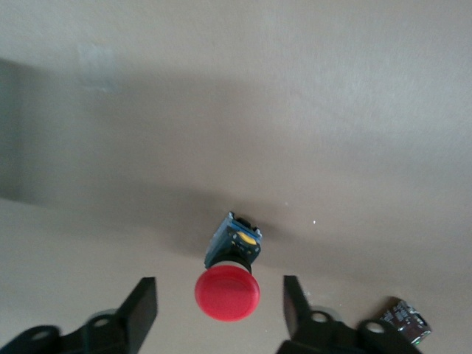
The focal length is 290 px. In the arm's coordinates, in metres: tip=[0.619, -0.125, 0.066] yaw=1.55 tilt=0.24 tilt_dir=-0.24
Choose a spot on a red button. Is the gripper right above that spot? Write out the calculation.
Red button: at (227, 293)
Going straight down, the gripper lands at: (220, 285)
Error right in the image ≈ 0.004 m
Error up in the image ≈ -0.006 m
Image right, in the arm's axes = (cos(yaw), sin(yaw)) = (cos(1.55), sin(1.55)) = (0.021, 1.000)
Image up, in the arm's axes = (-sin(yaw), cos(yaw)) = (-1.000, 0.021)
Move = error right × image right + error up × image up = 0.004 × (0.021, 1.000) + (-0.006) × (-1.000, 0.021) = (0.006, 0.004) m
New position = tip + move = (0.619, -0.125) + (0.006, 0.004) = (0.625, -0.121) m
Length of the move = √(0.006² + 0.004²) = 0.007 m
Lined up (within 0.02 m)? 0.007 < 0.02, so yes
